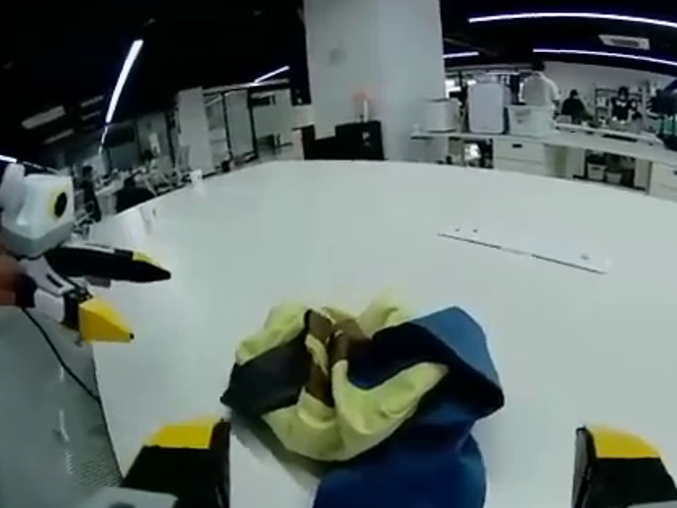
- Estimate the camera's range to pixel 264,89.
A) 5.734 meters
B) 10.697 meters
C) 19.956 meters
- A
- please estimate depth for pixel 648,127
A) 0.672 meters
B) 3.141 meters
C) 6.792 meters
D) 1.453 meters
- B
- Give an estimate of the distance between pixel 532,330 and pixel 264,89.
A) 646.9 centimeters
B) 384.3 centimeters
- A
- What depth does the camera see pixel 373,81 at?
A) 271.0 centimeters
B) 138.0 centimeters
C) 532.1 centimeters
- A
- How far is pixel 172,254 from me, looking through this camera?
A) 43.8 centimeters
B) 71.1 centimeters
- B
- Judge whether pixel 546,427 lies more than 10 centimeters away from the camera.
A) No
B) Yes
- B
